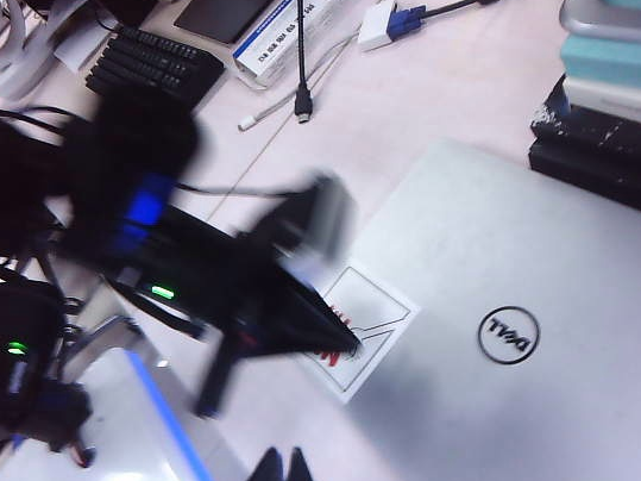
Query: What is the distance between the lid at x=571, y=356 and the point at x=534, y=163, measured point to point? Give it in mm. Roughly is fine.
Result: Roughly 147 millimetres
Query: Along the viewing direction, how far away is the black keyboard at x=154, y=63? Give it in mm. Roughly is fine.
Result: Roughly 840 millimetres
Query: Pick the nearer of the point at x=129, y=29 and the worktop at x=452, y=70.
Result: The worktop at x=452, y=70
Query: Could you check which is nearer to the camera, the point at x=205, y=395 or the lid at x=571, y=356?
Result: The point at x=205, y=395
